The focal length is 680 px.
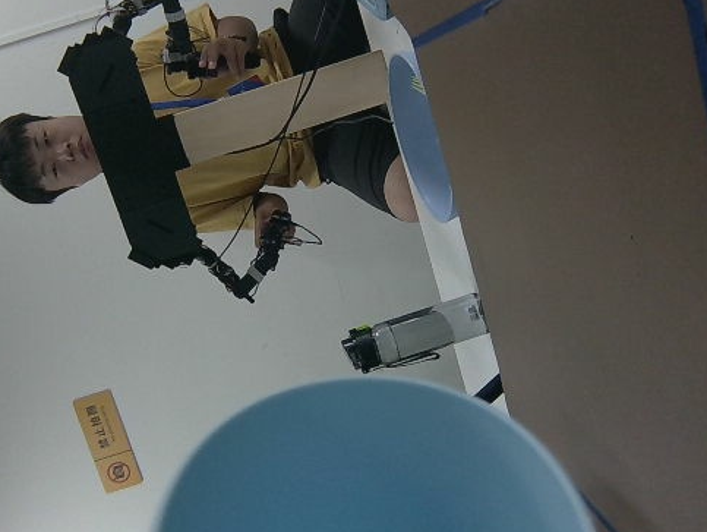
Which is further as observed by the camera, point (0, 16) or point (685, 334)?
point (0, 16)

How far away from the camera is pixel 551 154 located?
43.3 cm

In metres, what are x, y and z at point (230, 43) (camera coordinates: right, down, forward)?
(-0.259, -0.469, 1.412)

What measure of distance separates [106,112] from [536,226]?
0.910 m

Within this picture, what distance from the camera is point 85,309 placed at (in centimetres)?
248.0

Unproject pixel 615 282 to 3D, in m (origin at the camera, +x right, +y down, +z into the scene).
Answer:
(0.152, 0.009, 0.406)

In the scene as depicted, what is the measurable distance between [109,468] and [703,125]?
8.810 ft

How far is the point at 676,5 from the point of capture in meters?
0.274

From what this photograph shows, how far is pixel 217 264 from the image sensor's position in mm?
1346

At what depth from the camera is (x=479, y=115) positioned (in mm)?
534

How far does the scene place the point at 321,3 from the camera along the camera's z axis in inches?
56.62

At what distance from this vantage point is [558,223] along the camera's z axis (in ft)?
1.502

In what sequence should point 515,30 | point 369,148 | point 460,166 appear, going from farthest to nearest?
point 369,148 > point 460,166 > point 515,30

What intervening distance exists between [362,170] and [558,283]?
3.460ft

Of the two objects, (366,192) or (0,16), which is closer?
(366,192)

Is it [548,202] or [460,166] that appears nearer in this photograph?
[548,202]

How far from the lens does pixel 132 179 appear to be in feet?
3.928

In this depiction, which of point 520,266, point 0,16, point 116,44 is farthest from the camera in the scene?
point 0,16

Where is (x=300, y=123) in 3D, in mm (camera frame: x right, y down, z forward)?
(-96, -258, 1226)

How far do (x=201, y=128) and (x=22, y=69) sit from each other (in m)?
1.489

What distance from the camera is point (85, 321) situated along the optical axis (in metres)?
2.487

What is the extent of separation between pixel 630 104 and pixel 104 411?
2.547m

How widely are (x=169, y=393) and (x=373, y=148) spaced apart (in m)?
1.516
